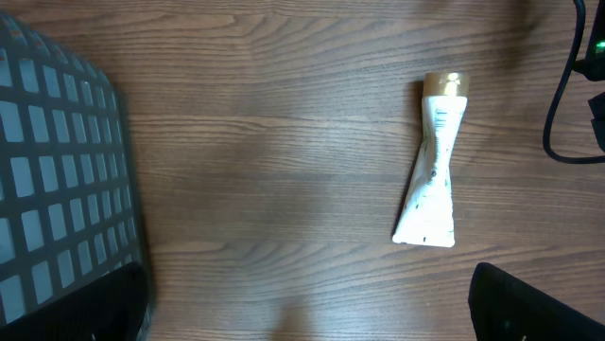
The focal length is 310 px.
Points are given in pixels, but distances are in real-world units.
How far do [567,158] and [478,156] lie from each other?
9.2cm

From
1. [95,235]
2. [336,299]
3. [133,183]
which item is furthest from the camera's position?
[336,299]

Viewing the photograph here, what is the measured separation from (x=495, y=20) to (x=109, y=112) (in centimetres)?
47.0

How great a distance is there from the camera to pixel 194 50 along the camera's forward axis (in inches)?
14.99

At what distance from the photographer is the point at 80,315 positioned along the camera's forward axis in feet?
0.22

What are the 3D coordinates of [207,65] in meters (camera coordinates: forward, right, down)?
(0.382, -0.121, -0.132)

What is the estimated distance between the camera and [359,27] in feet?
1.25

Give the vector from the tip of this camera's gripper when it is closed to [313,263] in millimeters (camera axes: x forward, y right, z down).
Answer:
(308, 13, 87)

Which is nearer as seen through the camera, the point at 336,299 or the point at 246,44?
the point at 246,44

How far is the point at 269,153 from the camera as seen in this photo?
0.39 meters

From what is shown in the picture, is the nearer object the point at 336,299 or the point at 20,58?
the point at 20,58

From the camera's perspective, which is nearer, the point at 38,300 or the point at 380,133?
the point at 38,300

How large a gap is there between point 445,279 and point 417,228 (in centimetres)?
9.3

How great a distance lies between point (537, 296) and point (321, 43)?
36.5 centimetres

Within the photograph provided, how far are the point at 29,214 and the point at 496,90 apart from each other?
0.48 meters

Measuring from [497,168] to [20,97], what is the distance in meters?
0.49

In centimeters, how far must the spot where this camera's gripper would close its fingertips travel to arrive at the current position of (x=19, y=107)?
23.7

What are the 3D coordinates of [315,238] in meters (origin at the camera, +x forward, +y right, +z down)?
(0.401, 0.015, 0.087)

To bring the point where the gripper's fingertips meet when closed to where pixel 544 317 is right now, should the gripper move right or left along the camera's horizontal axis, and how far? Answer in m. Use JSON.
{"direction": "right", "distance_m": 0.052}

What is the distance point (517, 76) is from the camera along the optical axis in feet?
1.26

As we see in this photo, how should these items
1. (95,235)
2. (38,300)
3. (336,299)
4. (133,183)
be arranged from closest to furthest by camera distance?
1. (38,300)
2. (95,235)
3. (133,183)
4. (336,299)

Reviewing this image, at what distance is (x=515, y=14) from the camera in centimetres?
37.9

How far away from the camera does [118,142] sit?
0.34 m

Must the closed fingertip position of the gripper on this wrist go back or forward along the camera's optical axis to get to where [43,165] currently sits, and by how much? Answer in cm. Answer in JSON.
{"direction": "forward", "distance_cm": 12.7}

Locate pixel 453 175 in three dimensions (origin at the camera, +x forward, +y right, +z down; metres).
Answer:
(0.395, 0.193, 0.005)

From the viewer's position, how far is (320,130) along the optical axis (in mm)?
390

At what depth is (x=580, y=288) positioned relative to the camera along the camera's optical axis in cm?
40.8
